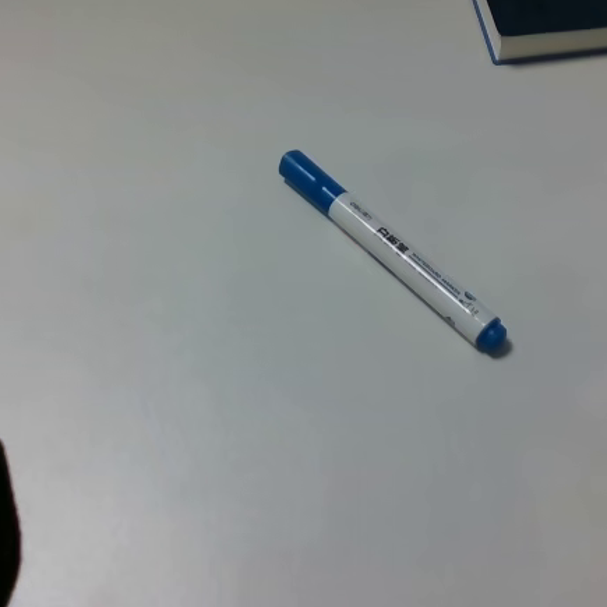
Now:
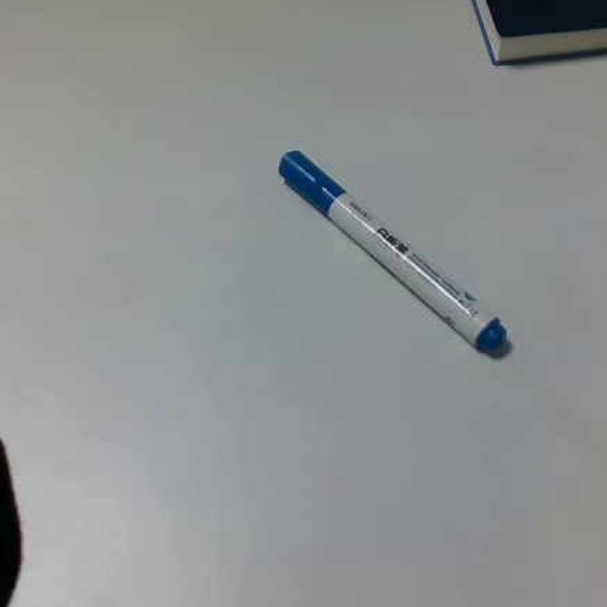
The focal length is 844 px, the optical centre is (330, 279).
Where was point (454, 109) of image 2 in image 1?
[454, 109]
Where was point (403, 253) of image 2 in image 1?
[404, 252]
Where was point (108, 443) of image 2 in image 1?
[107, 442]
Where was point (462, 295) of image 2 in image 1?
[462, 294]
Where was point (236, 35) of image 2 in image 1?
[236, 34]
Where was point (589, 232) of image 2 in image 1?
[589, 232]
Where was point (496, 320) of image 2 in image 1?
[496, 319]
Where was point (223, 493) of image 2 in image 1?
[223, 493]
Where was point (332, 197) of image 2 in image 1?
[333, 196]
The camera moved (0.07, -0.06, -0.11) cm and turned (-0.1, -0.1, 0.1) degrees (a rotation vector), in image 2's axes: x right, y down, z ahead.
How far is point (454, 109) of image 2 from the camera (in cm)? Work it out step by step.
Same point in image 1: (454, 109)
Lens distortion: small
With the camera's turn undone = (454, 109) rotated by (0.1, 0.1, -0.1) degrees = (455, 107)
Parallax in y = 107 - 109 = -2 px, too small to triangulate
Depth by eye ~ 45.0 cm
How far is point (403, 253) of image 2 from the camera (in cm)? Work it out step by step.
Same point in image 1: (404, 252)
Lens distortion: small
With the camera's turn undone = (404, 252) rotated by (0.1, 0.1, -0.1) degrees = (405, 250)
Parallax in y = 250 - 253 = -3 px, too small to triangulate
Depth by eye ~ 38.3 cm
